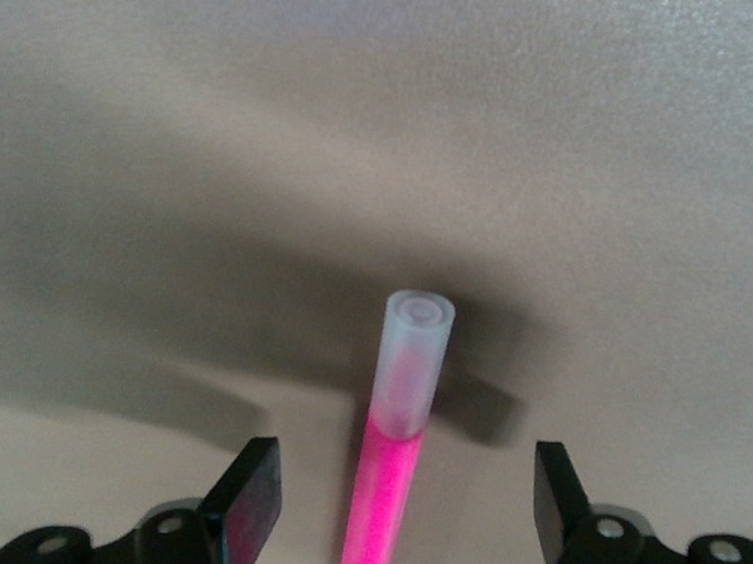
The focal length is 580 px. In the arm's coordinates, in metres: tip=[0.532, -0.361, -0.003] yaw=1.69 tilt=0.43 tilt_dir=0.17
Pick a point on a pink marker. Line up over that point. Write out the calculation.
Pink marker: at (386, 497)
Going straight down, the gripper lands at: (405, 488)
Offset right in the image ≈ -0.005 m
Offset up in the image ≈ 0.008 m
Image right, in the arm's axes = (cos(yaw), sin(yaw)) = (cos(1.69), sin(1.69)) = (-0.119, 0.993)
Image up, in the arm's axes = (-sin(yaw), cos(yaw)) = (-0.993, -0.119)
Move = offset right × image right + offset up × image up = -0.005 × (-0.119, 0.993) + 0.008 × (-0.993, -0.119) = (-0.007, -0.006) m
Target = tip + move = (0.532, -0.361) + (-0.007, -0.006) = (0.525, -0.367) m
Length of the move = √((-0.007)² + (-0.006)²) = 0.009 m
Lined up to begin with (within 0.02 m)? 0.009 < 0.02, so yes
